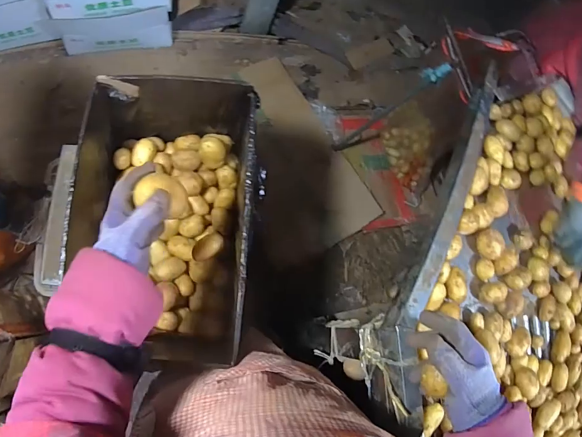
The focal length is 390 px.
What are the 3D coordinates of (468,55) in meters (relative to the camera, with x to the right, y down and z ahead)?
(0.533, -0.483, 0.976)

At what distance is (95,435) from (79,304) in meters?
0.114

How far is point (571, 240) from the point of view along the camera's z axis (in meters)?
0.522

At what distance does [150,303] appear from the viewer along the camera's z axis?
336 mm

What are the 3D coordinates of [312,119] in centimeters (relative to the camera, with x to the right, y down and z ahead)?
(7.6, -32.7, 124.6)

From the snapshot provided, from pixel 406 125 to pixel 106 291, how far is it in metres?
1.110

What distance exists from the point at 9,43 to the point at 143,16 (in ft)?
1.856

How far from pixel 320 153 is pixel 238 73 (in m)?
0.400

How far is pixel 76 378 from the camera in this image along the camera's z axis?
0.831 feet

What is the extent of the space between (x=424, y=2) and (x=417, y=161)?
98.4 cm

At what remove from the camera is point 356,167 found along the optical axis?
1273 mm

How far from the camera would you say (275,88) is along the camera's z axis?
125.5 centimetres

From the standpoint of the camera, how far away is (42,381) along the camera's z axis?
0.241 meters

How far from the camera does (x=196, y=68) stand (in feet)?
4.153

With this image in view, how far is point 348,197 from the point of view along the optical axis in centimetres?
125.7

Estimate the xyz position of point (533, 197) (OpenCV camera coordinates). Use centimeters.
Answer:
(47.1, -5.2, 64.0)

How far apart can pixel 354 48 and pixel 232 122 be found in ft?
3.106

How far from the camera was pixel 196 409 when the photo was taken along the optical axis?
0.353m
